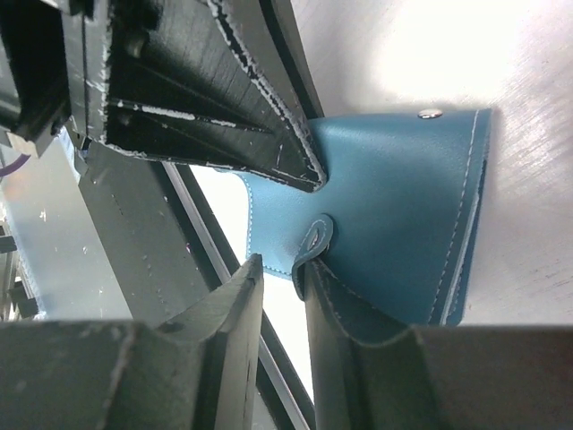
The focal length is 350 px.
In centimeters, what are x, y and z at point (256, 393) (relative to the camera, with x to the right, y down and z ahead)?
(-1.8, 10.9, 21.4)

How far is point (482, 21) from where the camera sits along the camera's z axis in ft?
0.343

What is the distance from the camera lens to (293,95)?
0.338 feet

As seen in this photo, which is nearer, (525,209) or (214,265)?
(525,209)

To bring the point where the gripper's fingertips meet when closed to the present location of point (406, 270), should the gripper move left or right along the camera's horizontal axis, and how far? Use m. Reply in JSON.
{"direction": "right", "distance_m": 0.042}

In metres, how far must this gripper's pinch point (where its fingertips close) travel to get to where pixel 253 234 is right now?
0.033

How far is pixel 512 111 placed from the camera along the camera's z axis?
104 millimetres

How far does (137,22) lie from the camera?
0.080 m

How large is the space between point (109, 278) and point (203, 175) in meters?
0.197

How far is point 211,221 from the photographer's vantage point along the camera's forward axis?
219mm

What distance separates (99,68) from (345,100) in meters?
0.091

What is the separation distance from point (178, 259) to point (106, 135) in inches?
6.15

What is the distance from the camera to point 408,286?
0.116 metres

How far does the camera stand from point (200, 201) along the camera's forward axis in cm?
22.3

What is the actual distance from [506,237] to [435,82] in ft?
0.185

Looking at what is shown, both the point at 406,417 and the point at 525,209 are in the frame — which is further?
the point at 525,209

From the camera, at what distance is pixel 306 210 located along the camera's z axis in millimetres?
150

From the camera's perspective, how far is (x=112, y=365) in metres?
0.032

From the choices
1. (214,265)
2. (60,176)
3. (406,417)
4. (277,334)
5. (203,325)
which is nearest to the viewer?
(406,417)

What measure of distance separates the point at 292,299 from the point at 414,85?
4.64 inches

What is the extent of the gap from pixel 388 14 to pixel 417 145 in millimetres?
49

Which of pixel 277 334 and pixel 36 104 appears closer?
pixel 36 104

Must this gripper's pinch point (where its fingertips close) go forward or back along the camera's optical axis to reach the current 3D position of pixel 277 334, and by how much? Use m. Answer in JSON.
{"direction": "forward", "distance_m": 0.049}

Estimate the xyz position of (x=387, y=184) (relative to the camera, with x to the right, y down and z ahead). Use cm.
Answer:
(3.5, -1.1, 12.2)

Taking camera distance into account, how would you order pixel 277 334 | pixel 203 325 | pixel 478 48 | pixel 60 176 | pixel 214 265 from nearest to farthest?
pixel 203 325 → pixel 478 48 → pixel 277 334 → pixel 214 265 → pixel 60 176

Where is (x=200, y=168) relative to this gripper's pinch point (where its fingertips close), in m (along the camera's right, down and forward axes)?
(-0.050, -0.047, 0.063)

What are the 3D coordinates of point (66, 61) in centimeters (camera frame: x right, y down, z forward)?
(-5.1, -3.6, 8.0)
